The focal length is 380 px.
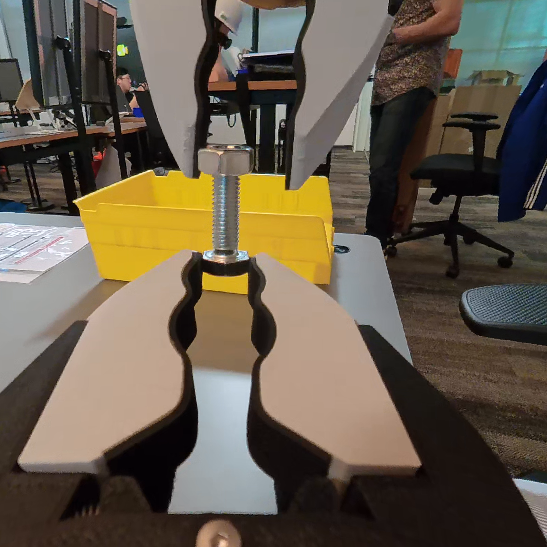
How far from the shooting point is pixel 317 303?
103mm

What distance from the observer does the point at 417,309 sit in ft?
6.374

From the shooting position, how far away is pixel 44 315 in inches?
15.17

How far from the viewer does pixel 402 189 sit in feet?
8.942

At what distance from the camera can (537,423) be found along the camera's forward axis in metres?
1.313

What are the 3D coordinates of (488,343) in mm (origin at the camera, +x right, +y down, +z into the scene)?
(880, 297, 1722)

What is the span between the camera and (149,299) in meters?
0.100

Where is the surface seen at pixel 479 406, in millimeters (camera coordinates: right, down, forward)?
(672, 451, 1368)

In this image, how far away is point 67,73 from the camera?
100.5 cm

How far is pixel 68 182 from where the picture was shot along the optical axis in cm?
304.2

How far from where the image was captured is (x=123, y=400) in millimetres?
71

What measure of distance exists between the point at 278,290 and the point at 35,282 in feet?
1.520

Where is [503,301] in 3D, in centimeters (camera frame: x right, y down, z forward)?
(20.6, 2.7, 38.0)

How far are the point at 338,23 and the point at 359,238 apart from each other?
535mm
